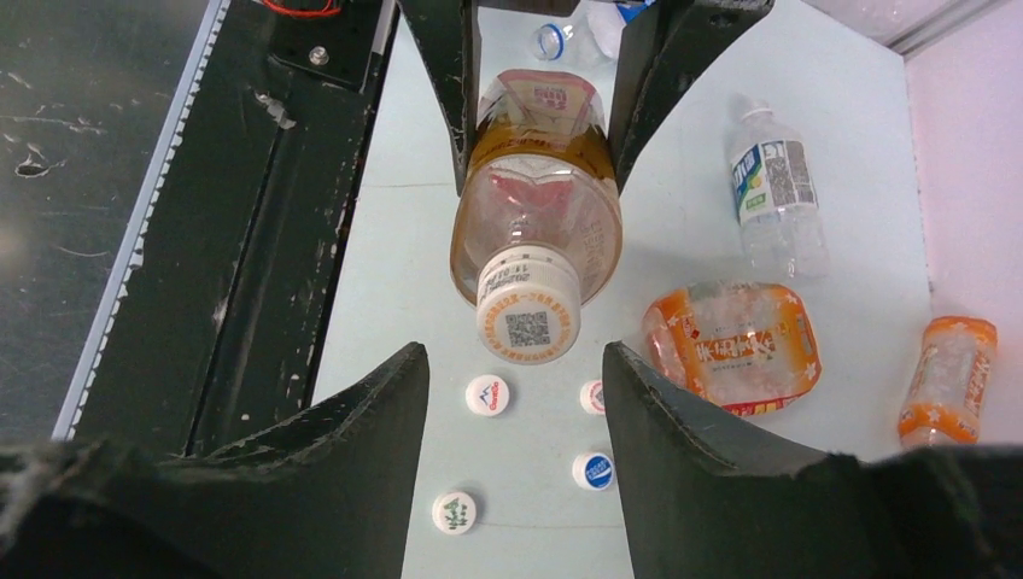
**Question:** When the printed code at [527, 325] is moved over to the cap at [452, 506], does it end up farther from the camera or closer to it?
**Answer:** Farther

**Question:** Do you think the cap at [452, 506] is too wide for the gripper fingers if they open to 20 mm?
**Answer:** Yes

**Question:** In the image, should the cap at [452, 506] move up or down to reach the printed code?
**Answer:** Up

